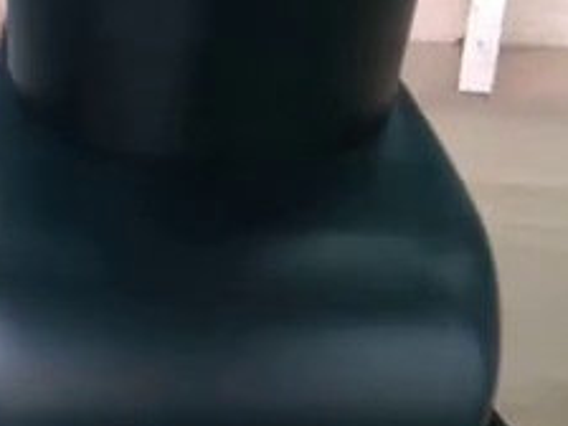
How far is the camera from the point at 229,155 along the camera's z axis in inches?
2.48

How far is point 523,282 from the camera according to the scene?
0.336 meters

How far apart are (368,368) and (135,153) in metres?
0.023

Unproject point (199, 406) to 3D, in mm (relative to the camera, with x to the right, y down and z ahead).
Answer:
(-6, 13, 57)

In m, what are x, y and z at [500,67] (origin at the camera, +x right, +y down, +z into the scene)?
(0.124, -0.086, 0.542)

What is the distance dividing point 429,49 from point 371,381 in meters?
0.546

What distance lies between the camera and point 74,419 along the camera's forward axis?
55 mm

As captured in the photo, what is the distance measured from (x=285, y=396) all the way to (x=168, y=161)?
0.75 inches

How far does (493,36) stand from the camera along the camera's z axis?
50.8 centimetres

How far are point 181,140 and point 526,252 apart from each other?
12.22 inches

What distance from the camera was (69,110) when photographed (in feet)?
0.207

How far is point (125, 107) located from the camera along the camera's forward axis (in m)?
0.061

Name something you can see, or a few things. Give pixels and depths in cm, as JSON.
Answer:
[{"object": "pump bottle", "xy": [221, 303], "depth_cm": 5.7}]

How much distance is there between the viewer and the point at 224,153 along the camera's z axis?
0.206 ft

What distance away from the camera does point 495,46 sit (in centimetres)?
51.1
